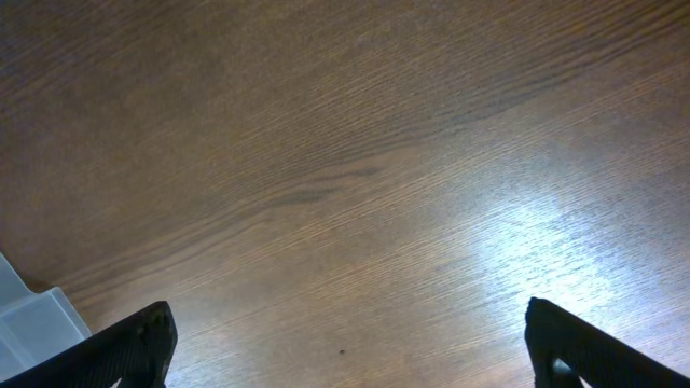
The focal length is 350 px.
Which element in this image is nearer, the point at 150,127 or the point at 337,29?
the point at 337,29

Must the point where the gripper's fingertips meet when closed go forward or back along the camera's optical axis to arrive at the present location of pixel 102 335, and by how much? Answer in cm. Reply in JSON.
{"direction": "back", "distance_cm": 2.0}

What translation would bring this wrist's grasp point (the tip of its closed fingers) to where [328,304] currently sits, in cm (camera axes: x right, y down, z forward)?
(-1.2, 6.6, 22.1)

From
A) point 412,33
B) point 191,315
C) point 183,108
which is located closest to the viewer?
point 412,33

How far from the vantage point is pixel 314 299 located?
1.033 feet

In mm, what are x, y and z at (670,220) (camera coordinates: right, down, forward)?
(267, 23, 282)

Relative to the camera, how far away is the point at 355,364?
1.088 ft

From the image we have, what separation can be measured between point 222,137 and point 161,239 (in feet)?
0.359

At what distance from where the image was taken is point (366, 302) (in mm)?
313

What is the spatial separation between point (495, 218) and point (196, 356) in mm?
304

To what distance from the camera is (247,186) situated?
11.44 inches

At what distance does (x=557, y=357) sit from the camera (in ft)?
0.255

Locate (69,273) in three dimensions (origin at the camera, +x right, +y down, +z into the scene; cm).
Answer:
(-25.1, 7.4, 31.9)

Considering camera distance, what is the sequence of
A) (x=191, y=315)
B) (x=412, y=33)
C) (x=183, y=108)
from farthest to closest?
(x=191, y=315), (x=183, y=108), (x=412, y=33)

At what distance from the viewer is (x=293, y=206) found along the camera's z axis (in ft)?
0.961

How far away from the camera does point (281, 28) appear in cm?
25.9

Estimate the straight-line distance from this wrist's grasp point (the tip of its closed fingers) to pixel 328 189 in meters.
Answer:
0.197

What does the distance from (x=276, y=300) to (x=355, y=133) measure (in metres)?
0.166

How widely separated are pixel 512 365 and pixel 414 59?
289mm

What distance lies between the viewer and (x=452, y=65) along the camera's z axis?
260 mm

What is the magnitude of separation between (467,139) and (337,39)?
0.410ft

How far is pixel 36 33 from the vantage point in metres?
0.267

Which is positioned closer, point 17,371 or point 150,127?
point 150,127

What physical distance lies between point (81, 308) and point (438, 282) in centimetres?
33.3

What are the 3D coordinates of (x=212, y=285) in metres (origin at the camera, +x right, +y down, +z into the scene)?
(-0.117, 0.084, 0.315)

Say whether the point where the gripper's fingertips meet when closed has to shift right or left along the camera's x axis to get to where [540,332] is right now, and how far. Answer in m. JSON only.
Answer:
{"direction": "right", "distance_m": 0.049}
